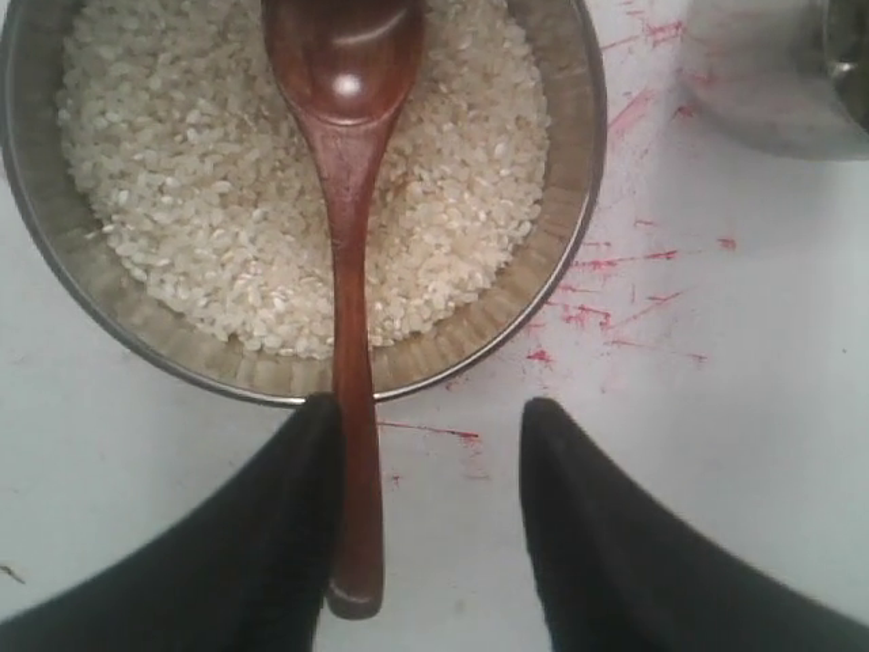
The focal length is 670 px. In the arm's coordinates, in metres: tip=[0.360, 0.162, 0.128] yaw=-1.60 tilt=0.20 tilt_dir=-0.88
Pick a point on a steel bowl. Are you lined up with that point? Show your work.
Steel bowl: at (539, 258)
Spot straight below the gripper: (388, 345)
Offset right in the image ~ 0.040 m
Offset up in the image ~ 0.027 m
Image right, in the arm's axes = (cos(yaw), sin(yaw)) = (cos(-1.60), sin(-1.60)) = (-0.029, -1.000)
Image up, in the arm's axes = (-sin(yaw), cos(yaw)) = (1.000, -0.029)
Move = offset right * image right + offset up * image up = 0.040 * (-0.029, -1.000) + 0.027 * (1.000, -0.029) = (0.026, -0.041) m
Goal = tip + move = (0.360, 0.162) + (0.026, -0.041) = (0.386, 0.121) m
Distance to move = sqrt(0.026**2 + (-0.041)**2) = 0.049 m
Lined up (within 0.02 m)? 0.049 >= 0.02, so no
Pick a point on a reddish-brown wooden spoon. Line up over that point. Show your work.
Reddish-brown wooden spoon: at (350, 270)
Spot straight below the gripper: (388, 345)
Offset right in the image ~ -0.012 m
Offset up in the image ~ 0.024 m
Image right, in the arm's axes = (cos(yaw), sin(yaw)) = (cos(-1.60), sin(-1.60)) = (-0.029, -1.000)
Image up, in the arm's axes = (-sin(yaw), cos(yaw)) = (1.000, -0.029)
Move = offset right * image right + offset up * image up = -0.012 * (-0.029, -1.000) + 0.024 * (1.000, -0.029) = (0.024, 0.011) m
Goal = tip + move = (0.360, 0.162) + (0.024, 0.011) = (0.384, 0.173) m
Distance to move = sqrt(0.024**2 + 0.011**2) = 0.026 m
Lined up already (within 0.02 m)? 0.026 >= 0.02, so no
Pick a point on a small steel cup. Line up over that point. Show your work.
Small steel cup: at (774, 83)
Spot straight below the gripper: (388, 345)
Offset right in the image ~ 0.104 m
Offset up in the image ~ 0.074 m
Image right, in the arm's axes = (cos(yaw), sin(yaw)) = (cos(-1.60), sin(-1.60)) = (-0.029, -1.000)
Image up, in the arm's axes = (-sin(yaw), cos(yaw)) = (1.000, -0.029)
Move = offset right * image right + offset up * image up = 0.104 * (-0.029, -1.000) + 0.074 * (1.000, -0.029) = (0.071, -0.106) m
Goal = tip + move = (0.360, 0.162) + (0.071, -0.106) = (0.431, 0.056) m
Distance to move = sqrt(0.071**2 + (-0.106)**2) = 0.128 m
Lined up already (within 0.02 m)? 0.128 >= 0.02, so no
